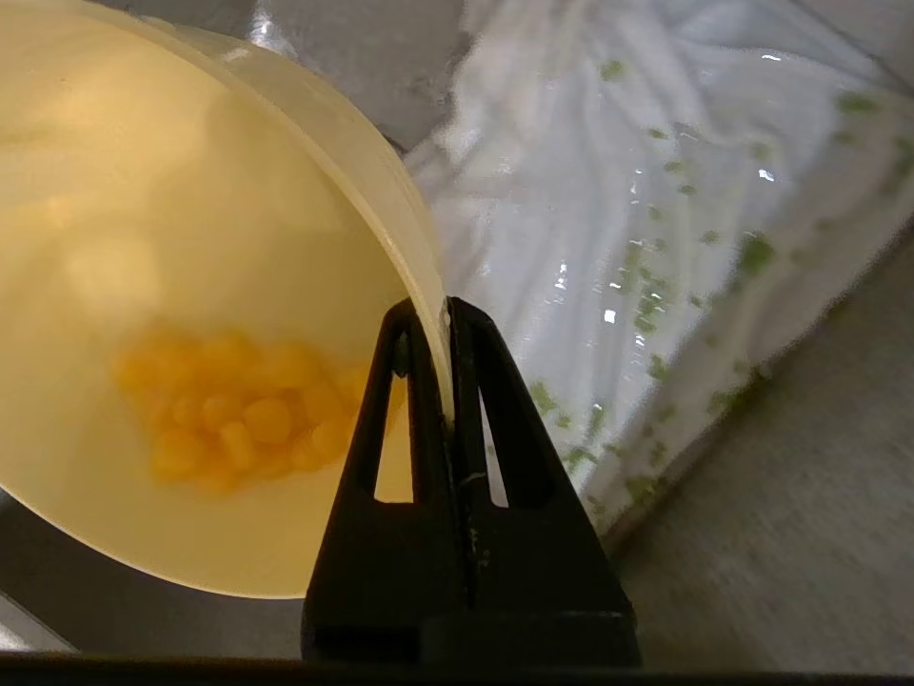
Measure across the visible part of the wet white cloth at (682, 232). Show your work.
Actual span ≈ 23.6 cm
Endpoints: (475, 42), (797, 338)
Apparent span = √((797 − 475)² + (338 − 42)²) = 437 px
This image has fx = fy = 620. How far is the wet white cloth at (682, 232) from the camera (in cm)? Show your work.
Distance = focal length × actual span ÷ apparent span = 620 × 23.6 ÷ 437 = 33.5 cm
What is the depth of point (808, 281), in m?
0.315
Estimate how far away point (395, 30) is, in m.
0.349
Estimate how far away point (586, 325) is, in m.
0.366
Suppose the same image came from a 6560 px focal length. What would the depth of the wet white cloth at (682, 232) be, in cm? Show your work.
Distance = focal length × actual span ÷ apparent span = 6560 × 23.6 ÷ 437 = 354.3 cm
